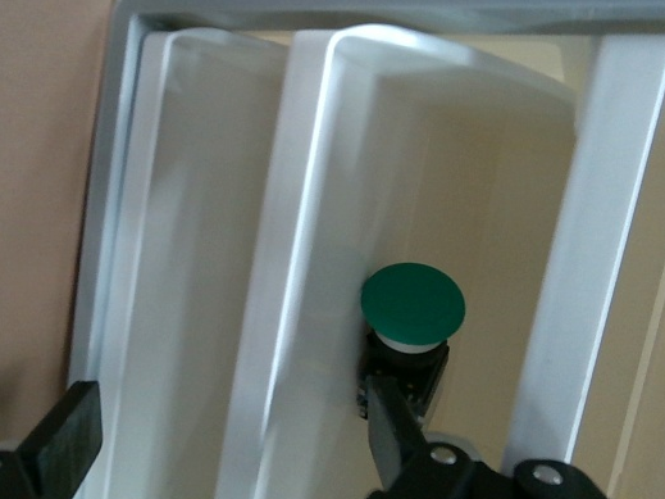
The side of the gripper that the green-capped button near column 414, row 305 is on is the right.
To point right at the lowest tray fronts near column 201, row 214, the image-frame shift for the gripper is up.
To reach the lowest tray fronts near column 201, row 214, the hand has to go left.
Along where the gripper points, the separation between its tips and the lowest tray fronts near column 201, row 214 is 0.036 meters.
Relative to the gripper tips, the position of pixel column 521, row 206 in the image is higher.
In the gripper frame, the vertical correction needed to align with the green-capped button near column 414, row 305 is 0.023 meters up.
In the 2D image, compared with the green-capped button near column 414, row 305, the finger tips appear lower.
